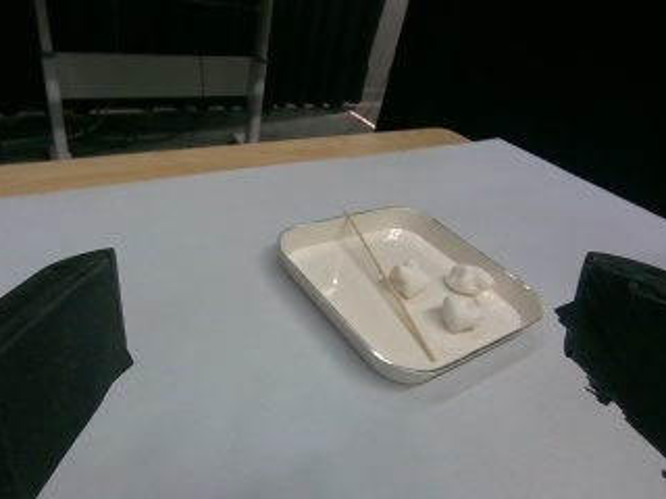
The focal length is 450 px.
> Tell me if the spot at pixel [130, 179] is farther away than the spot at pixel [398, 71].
No
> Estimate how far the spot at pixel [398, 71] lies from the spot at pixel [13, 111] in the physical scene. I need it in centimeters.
134.3
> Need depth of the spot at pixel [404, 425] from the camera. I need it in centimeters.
23.6
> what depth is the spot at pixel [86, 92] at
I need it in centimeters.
153.7
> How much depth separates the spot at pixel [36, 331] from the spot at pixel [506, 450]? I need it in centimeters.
17.7
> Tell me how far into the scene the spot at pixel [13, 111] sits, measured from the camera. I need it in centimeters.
152.3
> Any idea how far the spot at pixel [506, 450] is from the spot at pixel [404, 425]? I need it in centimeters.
5.4
